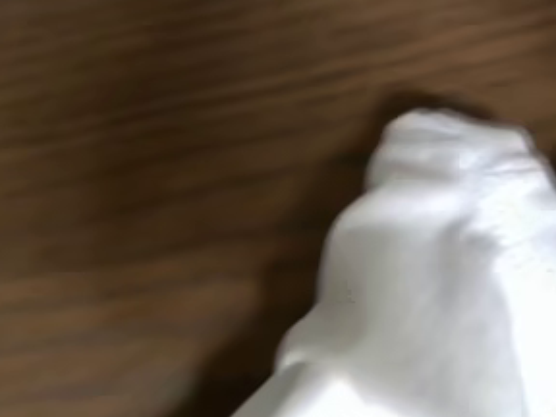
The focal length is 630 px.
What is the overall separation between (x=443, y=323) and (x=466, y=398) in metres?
0.022

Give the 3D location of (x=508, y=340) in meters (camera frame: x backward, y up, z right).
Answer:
(-0.182, -0.039, 0.068)

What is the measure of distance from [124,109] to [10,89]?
0.034 metres

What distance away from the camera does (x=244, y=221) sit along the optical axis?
0.621 feet

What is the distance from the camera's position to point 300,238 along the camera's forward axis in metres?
0.190

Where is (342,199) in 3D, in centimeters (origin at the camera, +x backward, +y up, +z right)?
(-19.3, 0.2, 2.0)

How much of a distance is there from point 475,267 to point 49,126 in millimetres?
132

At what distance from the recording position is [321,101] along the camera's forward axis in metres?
0.196

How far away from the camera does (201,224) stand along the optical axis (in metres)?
0.188

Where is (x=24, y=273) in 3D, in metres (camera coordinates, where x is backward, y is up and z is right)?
(-0.181, -0.019, -0.074)

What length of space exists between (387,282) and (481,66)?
7.7 cm

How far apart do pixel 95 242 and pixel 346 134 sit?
0.082m

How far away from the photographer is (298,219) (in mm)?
191

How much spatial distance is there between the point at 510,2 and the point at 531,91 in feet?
0.098

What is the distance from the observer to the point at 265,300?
0.187 meters

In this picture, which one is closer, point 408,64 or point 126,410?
point 126,410

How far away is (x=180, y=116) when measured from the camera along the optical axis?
0.628ft

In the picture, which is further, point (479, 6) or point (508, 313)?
point (479, 6)

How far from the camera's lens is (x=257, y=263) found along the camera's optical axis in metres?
0.188

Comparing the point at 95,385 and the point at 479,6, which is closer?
the point at 95,385

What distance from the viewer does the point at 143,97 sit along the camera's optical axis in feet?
0.627
